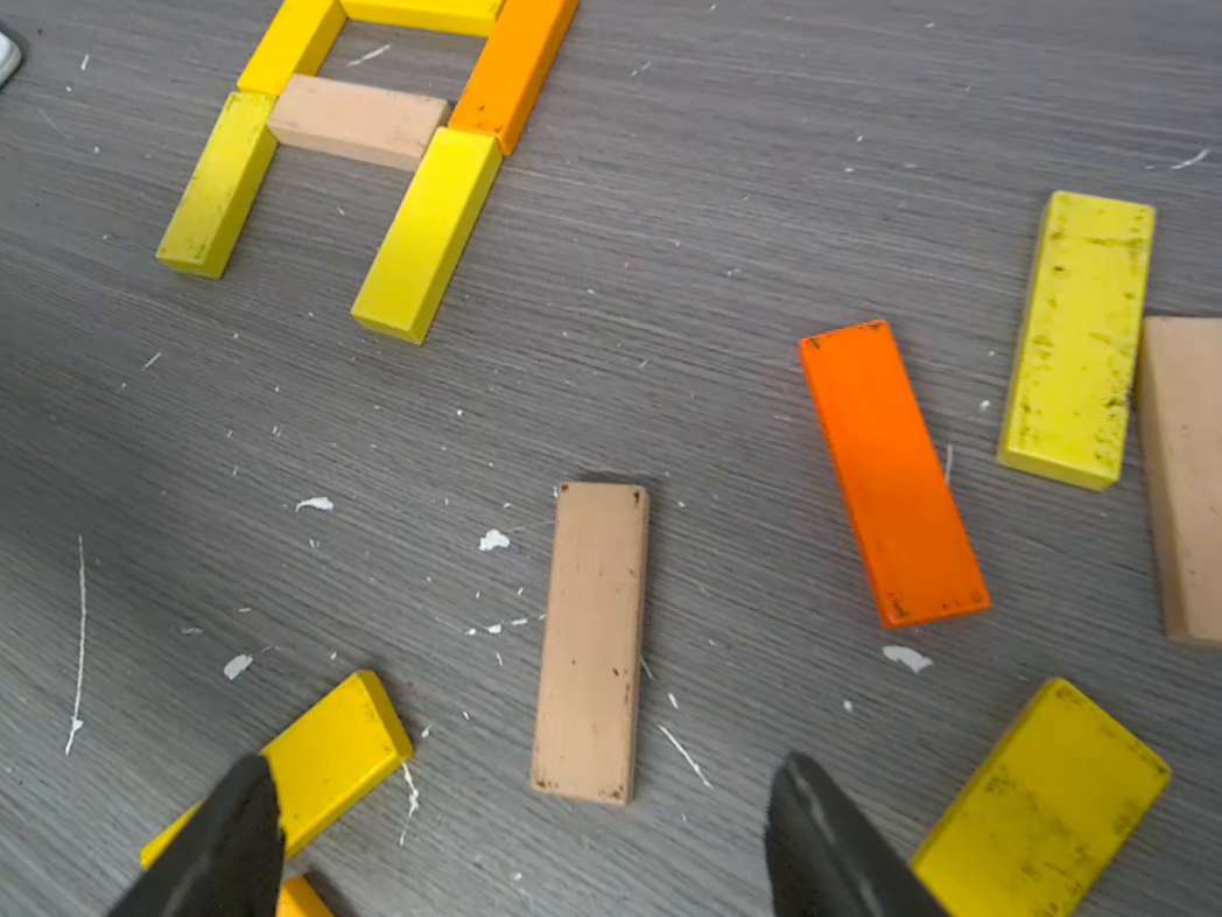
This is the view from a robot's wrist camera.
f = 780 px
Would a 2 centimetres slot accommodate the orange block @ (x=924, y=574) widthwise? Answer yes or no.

no

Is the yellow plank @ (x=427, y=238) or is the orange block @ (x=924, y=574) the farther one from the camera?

yellow plank

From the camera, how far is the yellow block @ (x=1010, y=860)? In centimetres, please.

20.0

